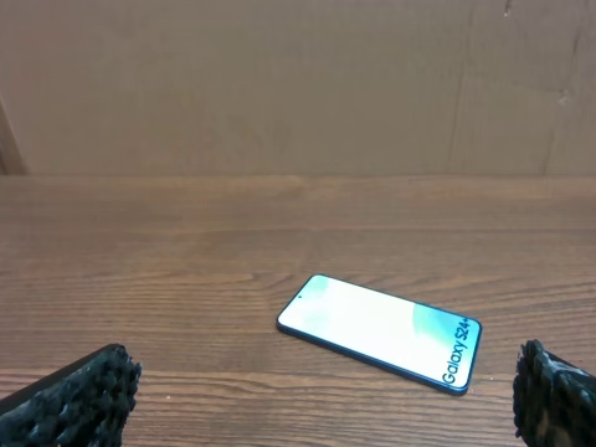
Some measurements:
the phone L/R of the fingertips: Right.
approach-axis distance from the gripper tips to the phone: 17.7 centimetres.
